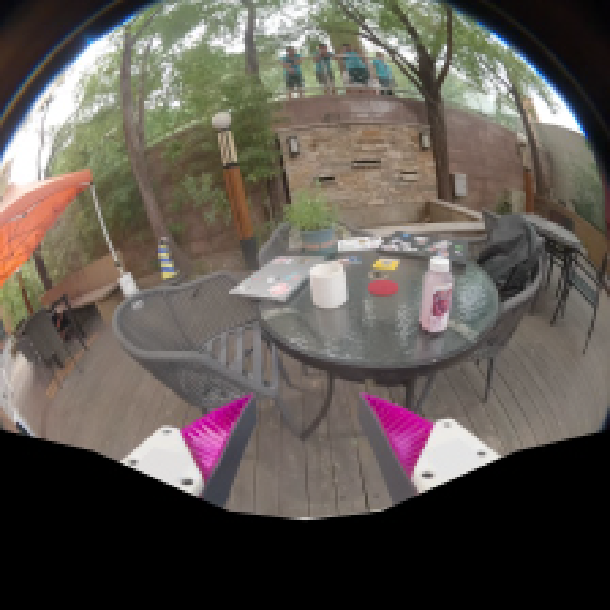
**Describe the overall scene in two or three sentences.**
A round glass-topped table with woven chairs stands on an outdoor wooden deck, holding a white cup, a pink bottle, a laptop-like flat item and a potted plant. Behind it are trees, a lamp post and a wall with a stone-faced panel, with several people standing at a railing above. Two gripper fingers with magenta inner surfaces reach in from the bottom.

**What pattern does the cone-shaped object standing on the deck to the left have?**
Blue and yellow bands

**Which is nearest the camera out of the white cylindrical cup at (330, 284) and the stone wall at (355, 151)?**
The white cylindrical cup is in front.

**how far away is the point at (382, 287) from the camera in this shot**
Around 0.65 m.

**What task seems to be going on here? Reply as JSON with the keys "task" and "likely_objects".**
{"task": "probably picking up or moving an item on the table with the gripper", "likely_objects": ["white cup", "pink bottle", "red disc"]}

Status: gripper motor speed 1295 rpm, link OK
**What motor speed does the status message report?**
The reported gripper motor speed is 1295 rpm.

